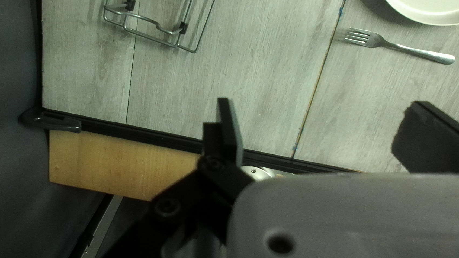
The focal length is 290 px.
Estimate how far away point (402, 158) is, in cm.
14.5
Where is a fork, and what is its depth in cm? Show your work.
Location: (364, 38)
Edge pixels: (346, 33), (453, 62)
Size in pixels = √((453 − 346)² + (62 − 33)²) = 111 px
Actual size ≈ 17.3 cm
Distance = focal length × actual size / size in pixels = 290 × 17.3 / 111 = 45.2 cm
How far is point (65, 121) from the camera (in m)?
0.520
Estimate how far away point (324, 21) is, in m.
0.451
